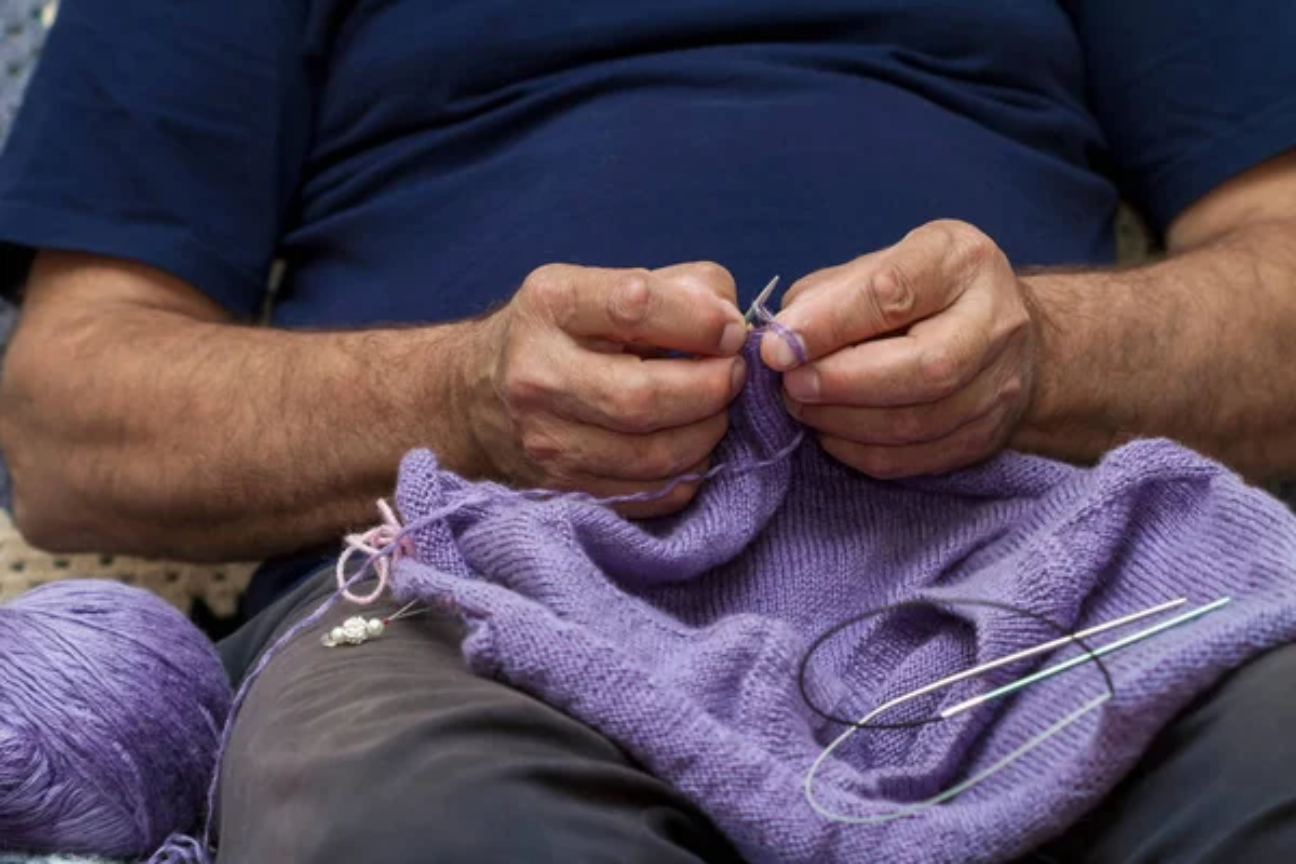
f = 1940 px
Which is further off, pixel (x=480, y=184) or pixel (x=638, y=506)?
pixel (x=480, y=184)
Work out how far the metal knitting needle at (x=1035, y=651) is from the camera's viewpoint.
~29.2 inches
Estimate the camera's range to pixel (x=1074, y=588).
~30.8 inches
